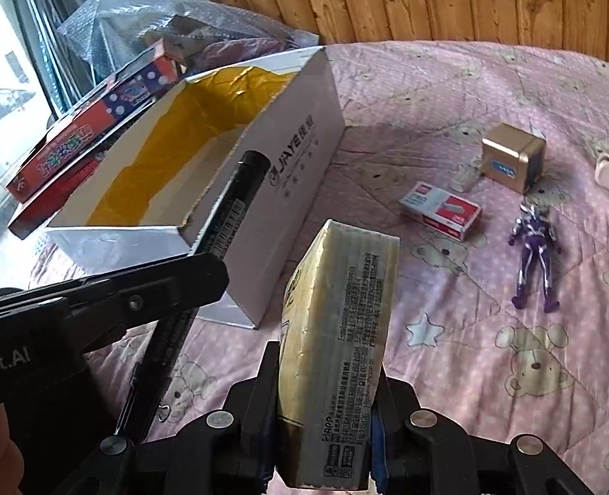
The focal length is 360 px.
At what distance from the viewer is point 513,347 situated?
8.22 inches

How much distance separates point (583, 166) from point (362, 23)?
0.585 metres

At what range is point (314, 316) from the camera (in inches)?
3.53

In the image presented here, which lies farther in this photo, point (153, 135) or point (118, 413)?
point (153, 135)

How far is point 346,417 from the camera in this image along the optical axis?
82 millimetres

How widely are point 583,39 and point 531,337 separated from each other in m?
0.604

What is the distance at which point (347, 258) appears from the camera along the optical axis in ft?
0.314

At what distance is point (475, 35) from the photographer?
553 millimetres

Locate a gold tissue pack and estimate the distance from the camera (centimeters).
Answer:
[340, 331], 8.9 centimeters

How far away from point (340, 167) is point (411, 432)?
14.08 inches

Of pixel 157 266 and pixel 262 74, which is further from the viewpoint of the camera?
pixel 262 74

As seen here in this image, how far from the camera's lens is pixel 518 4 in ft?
1.480

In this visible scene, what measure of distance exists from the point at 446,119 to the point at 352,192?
0.568 feet

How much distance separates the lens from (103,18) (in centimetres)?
71.7

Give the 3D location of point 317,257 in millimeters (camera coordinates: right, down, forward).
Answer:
(3, 3, 97)

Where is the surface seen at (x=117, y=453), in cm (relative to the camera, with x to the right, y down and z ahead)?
(-4.3, 4.6, 6.2)

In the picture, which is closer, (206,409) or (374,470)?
(374,470)

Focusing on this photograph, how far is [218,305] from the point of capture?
0.909 ft
